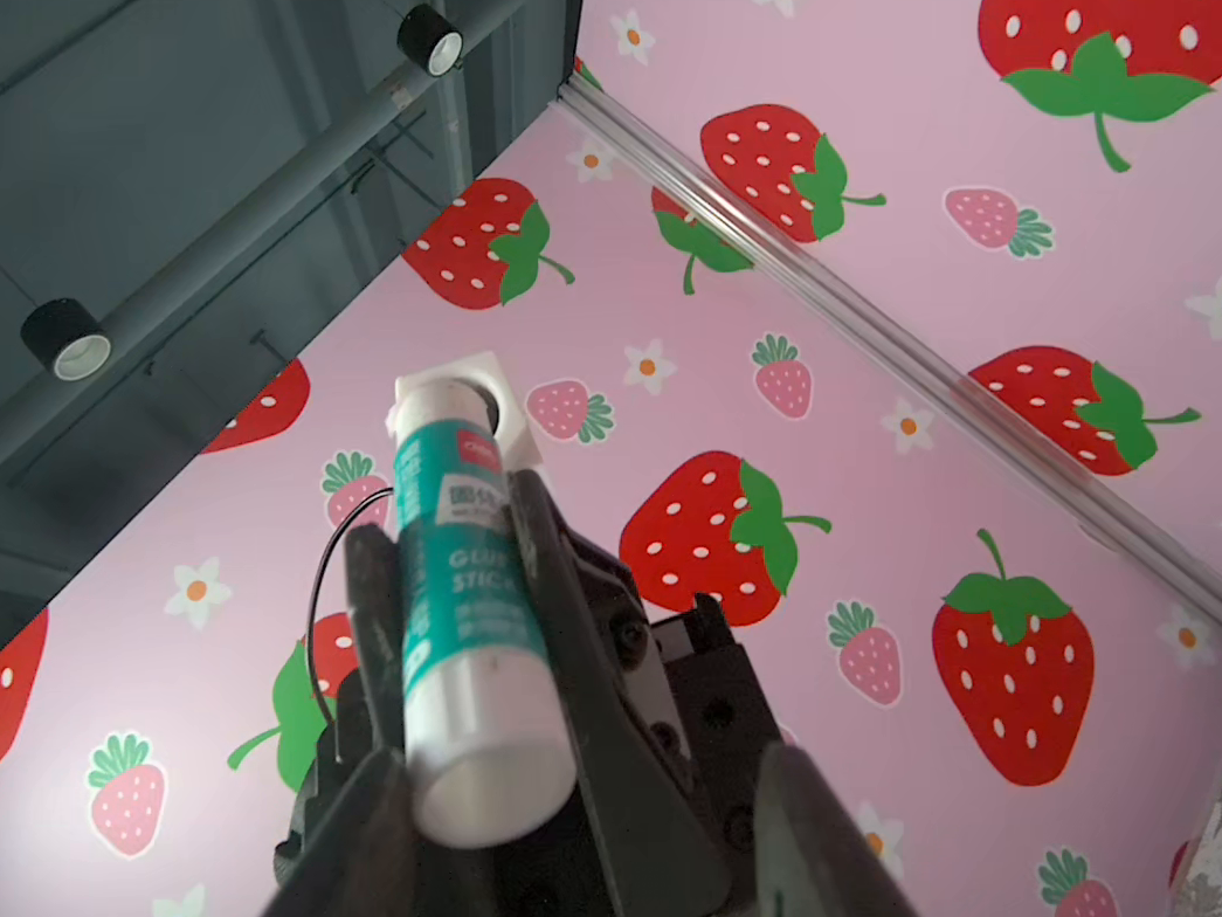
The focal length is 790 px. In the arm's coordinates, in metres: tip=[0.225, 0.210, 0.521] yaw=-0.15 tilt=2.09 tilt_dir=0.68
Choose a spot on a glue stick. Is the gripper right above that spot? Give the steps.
Glue stick: pixel (489, 738)
Going straight down, the gripper lands at: (586, 801)
Error right in the picture ≈ -0.002 m
Error up in the picture ≈ -0.006 m, ignoring height (the point only appears above the landing spot because of the viewpoint)
Picture right, in the arm's axes = (cos(yaw), sin(yaw)) = (cos(-0.15), sin(-0.15)) = (0.989, -0.149)
Picture up, in the arm's axes = (-sin(yaw), cos(yaw)) = (0.149, 0.989)
Move = error right × picture right + error up × picture up = -0.002 × (0.989, -0.149) + (-0.006) × (0.149, 0.989) = (-0.003, -0.006) m
Target = tip + move = (0.225, 0.210) + (-0.003, -0.006) = (0.222, 0.204) m
Length of the move = √((-0.003)² + (-0.006)²) = 0.007 m
Lined up (within 0.02 m)? 0.007 < 0.02, so yes
